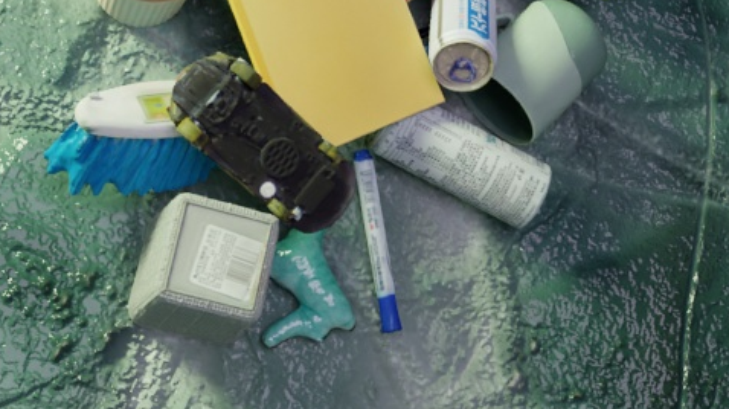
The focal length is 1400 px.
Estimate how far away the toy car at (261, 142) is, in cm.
101.8
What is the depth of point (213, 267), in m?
0.983
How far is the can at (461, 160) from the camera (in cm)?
113.4
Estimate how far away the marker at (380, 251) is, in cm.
111.7
